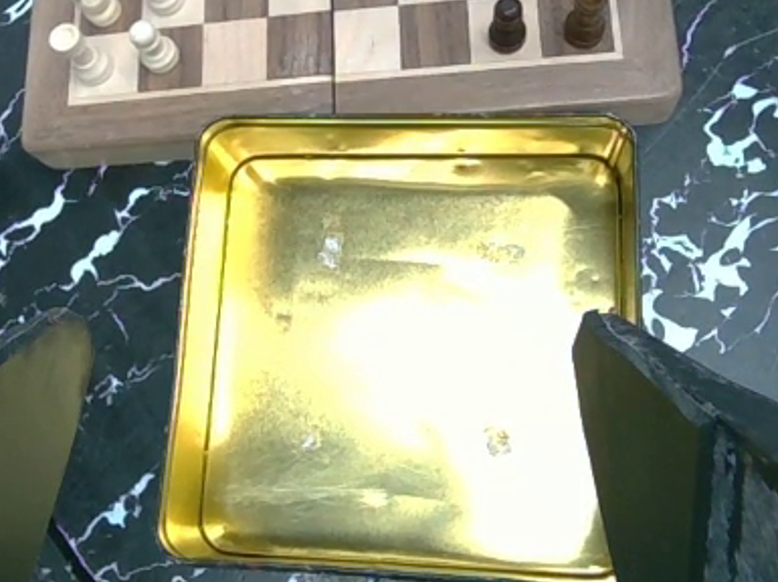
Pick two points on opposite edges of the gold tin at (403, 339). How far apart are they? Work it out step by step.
Actual size ≈ 17.8 cm
Endpoints: (387, 572), (420, 118)
Size in the image = √((420 - 387)² + (572 - 118)²) = 455 px
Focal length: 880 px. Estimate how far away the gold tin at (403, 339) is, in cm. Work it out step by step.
Depth = focal length · actual size / size in the image = 880 · 17.8 / 455 = 34.4 cm
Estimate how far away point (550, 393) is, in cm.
35.2
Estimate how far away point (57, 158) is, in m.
0.40
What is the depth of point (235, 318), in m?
0.38
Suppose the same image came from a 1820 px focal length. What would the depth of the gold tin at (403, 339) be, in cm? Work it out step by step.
Depth = focal length · actual size / size in the image = 1820 · 17.8 / 455 = 71.2 cm
